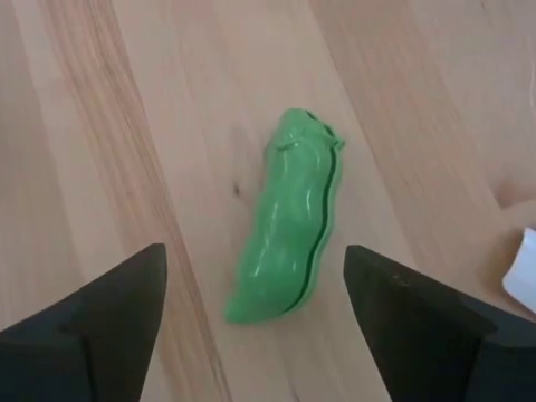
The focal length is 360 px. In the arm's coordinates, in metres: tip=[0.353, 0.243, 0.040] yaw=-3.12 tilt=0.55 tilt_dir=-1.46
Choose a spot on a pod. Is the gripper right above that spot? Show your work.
Pod: at (287, 228)
Going straight down, the gripper lands at: (262, 260)
Gap right in the image ≈ 0.009 m
Gap up in the image ≈ 0.012 m
Image right, in the arm's axes = (cos(yaw), sin(yaw)) = (cos(-3.12), sin(-3.12)) = (-1.000, -0.022)
Image up, in the arm's axes = (-sin(yaw), cos(yaw)) = (0.022, -1.000)
Move = gap right × image right + gap up × image up = 0.009 × (-1.000, -0.022) + 0.012 × (0.022, -1.000) = (-0.009, -0.012) m
Target = tip + move = (0.353, 0.243) + (-0.009, -0.012) = (0.344, 0.231) m
Distance to move = √((-0.009)² + (-0.012)²) = 0.015 m
Lined up (within 0.02 m)? 0.015 < 0.02, so yes
